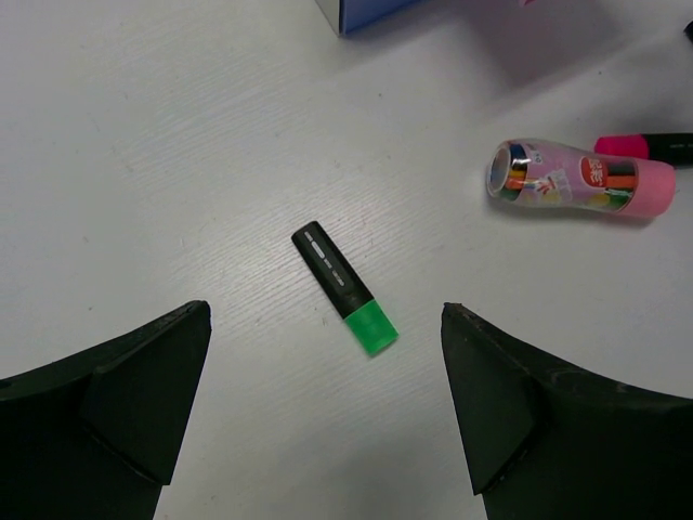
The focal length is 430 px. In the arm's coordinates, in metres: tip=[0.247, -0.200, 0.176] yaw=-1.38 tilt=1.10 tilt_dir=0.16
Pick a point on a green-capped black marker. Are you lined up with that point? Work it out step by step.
Green-capped black marker: at (344, 287)
Going straight down, the gripper lands at: (319, 334)
Offset right in the image ~ 0.017 m
Offset up in the image ~ 0.032 m
Image right, in the arm's axes = (cos(yaw), sin(yaw)) = (cos(-1.38), sin(-1.38)) = (0.190, -0.982)
Image up, in the arm's axes = (-sin(yaw), cos(yaw)) = (0.982, 0.190)
Move = offset right * image right + offset up * image up = 0.017 * (0.190, -0.982) + 0.032 * (0.982, 0.190) = (0.035, -0.011) m
New position = tip + move = (0.247, -0.200) + (0.035, -0.011) = (0.282, -0.211) m
Length of the move = sqrt(0.035**2 + (-0.011)**2) = 0.037 m
Lined up (within 0.02 m)? 0.037 >= 0.02, so no
